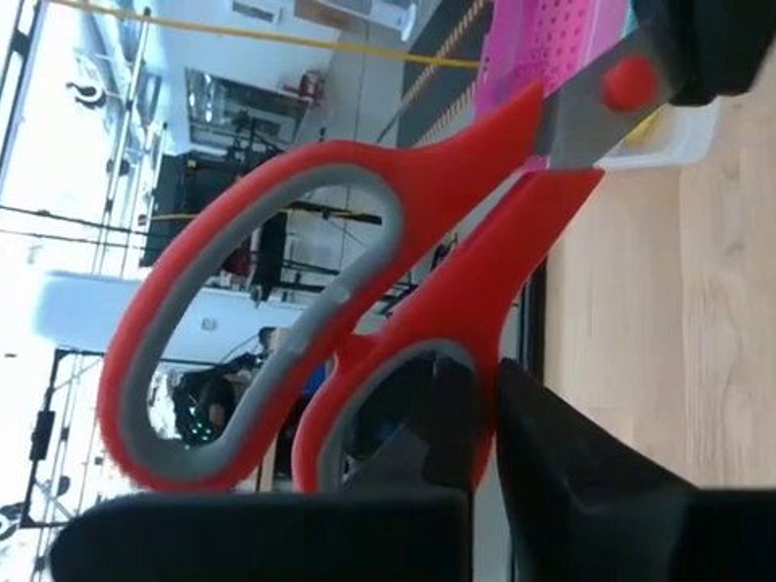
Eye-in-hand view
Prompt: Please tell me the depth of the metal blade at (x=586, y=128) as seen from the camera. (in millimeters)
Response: 98 millimeters.

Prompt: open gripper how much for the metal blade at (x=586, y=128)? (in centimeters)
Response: 1.5 centimeters.

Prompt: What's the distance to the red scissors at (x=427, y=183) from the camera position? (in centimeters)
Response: 9.3 centimeters.

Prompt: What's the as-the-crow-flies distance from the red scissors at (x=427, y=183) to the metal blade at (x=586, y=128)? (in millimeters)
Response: 32 millimeters.

